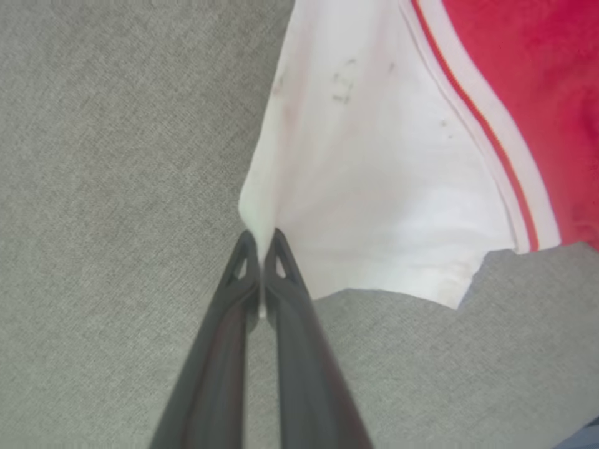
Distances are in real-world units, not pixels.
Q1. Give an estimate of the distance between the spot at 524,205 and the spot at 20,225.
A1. 0.267 m

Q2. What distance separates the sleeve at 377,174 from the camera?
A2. 0.143 m

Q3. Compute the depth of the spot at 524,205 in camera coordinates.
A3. 0.146 m

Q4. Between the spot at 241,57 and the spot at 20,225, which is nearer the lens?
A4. the spot at 241,57

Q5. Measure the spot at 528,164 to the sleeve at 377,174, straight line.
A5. 0.067 m

